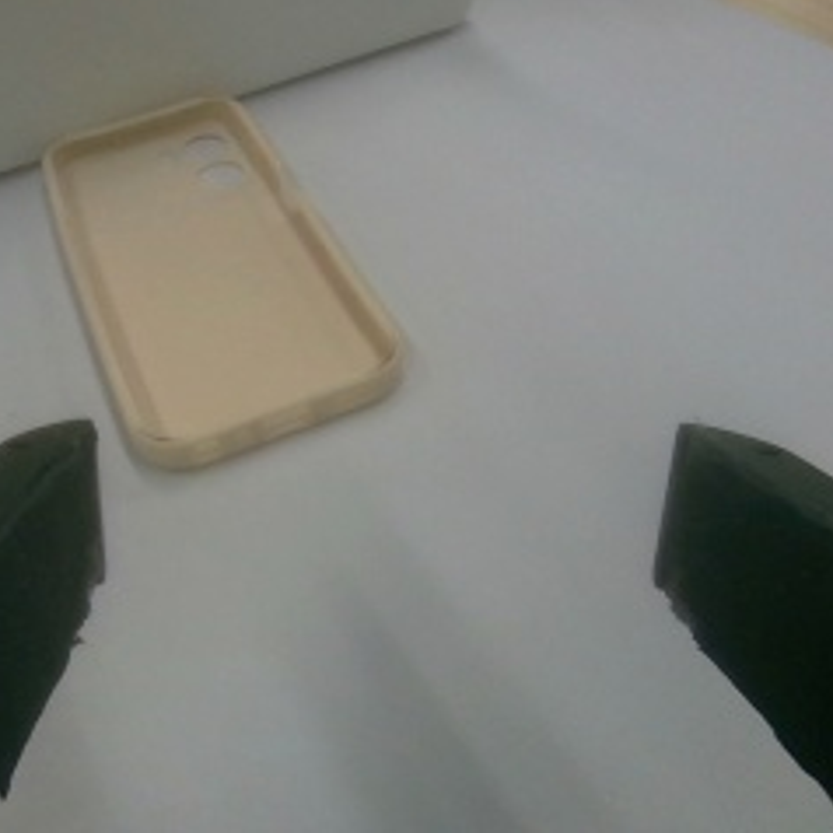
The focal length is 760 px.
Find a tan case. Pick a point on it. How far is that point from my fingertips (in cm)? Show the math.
Where the fingertips would meet: at (370, 457), depth ≈ 11.2 cm
Tan case: at (215, 278), depth ≈ 25.4 cm
Forward = object depth - fingertip depth = 25.4 - 11.2 = 14.2 cm
Right of the fingertips ≈ -4.1 cm
Down from the fingertips ≈ -5.1 cm
Total distance = √(forward² + right² + down²) = √(14.2² + (-4.1)² + (-5.1)²) = 15.6 cm
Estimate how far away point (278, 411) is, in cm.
20.9
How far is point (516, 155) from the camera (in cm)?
28.6
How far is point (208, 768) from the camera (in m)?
0.161
